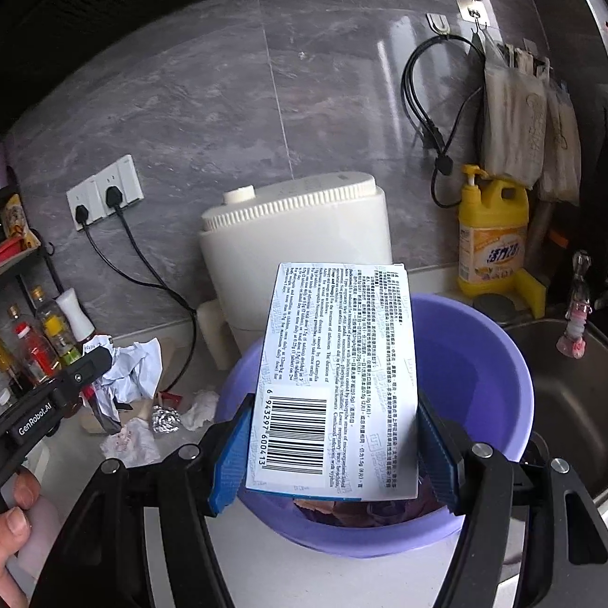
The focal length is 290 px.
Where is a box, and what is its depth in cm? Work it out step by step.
Pixel: (338, 370)
Edges: (257, 381), (417, 384)
Apparent size = √((417 - 257)² + (384 - 381)²) = 160 px
Actual size ≈ 6.3 cm
Distance = focal length × actual size / apparent size = 290 × 6.3 / 160 = 11.4 cm
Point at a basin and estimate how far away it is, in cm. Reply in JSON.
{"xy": [488, 374], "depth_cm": 18.0}
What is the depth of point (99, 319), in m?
0.482
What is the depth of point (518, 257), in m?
0.448
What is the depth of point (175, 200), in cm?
39.8
